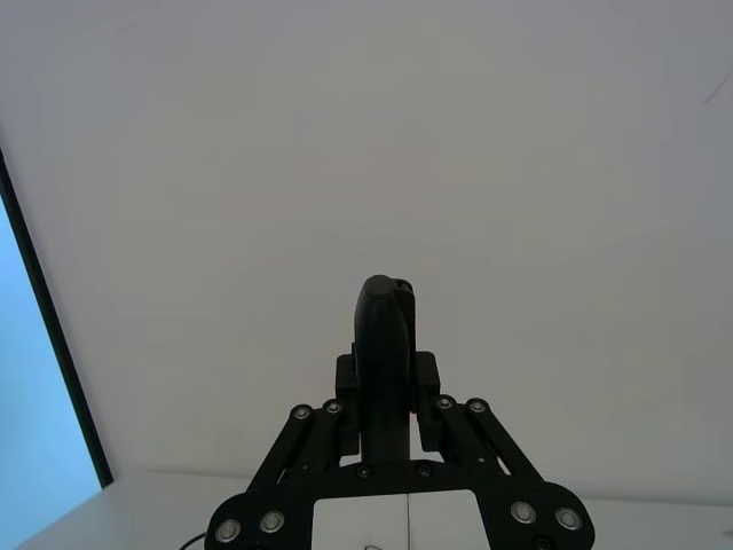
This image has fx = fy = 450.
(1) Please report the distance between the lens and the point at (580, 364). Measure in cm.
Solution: 44.2 cm
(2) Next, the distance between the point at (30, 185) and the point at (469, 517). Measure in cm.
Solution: 79.2 cm
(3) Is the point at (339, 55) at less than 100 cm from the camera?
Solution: Yes
